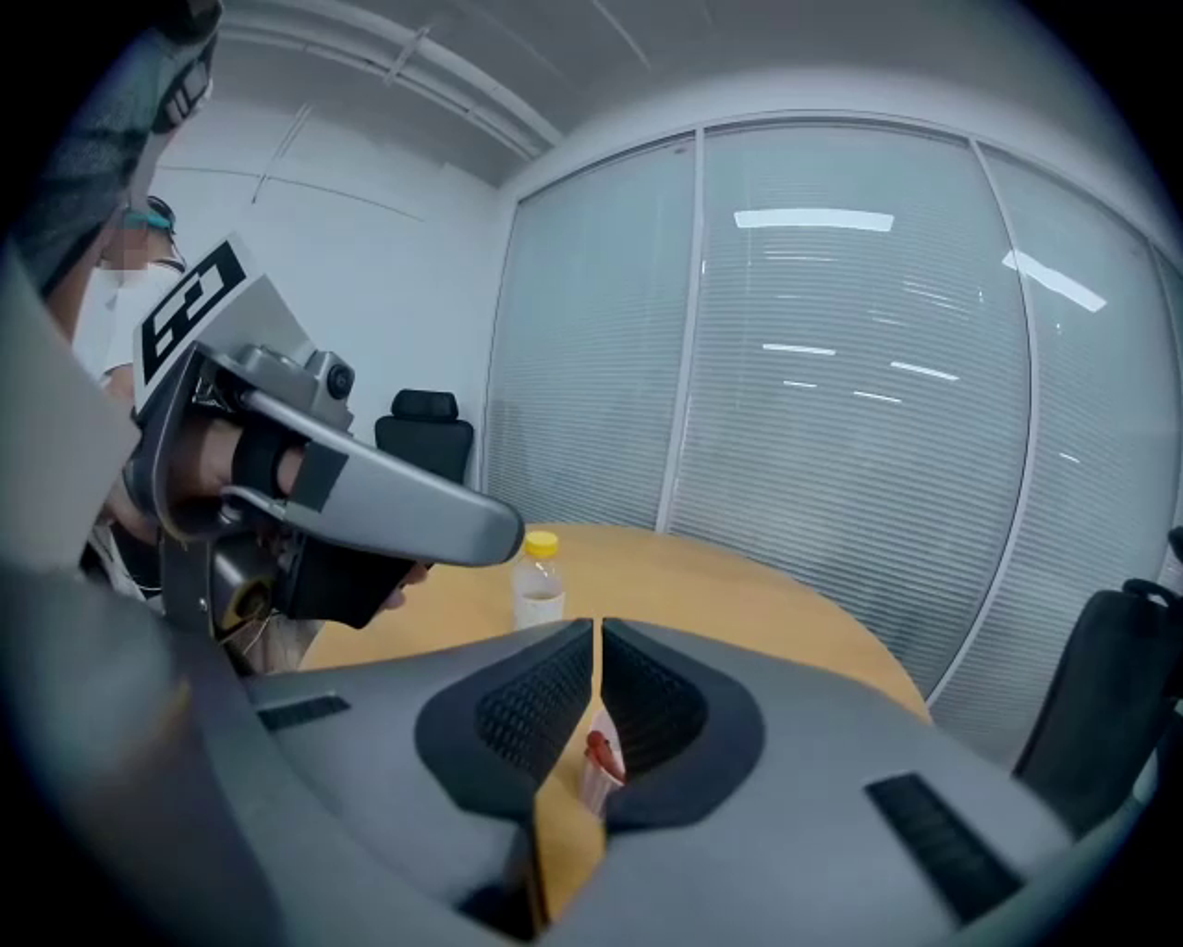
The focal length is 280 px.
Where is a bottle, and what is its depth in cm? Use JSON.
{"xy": [540, 596], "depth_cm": 33.4}
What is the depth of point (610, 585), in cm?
56.7
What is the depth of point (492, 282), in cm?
130.9
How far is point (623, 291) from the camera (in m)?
0.919
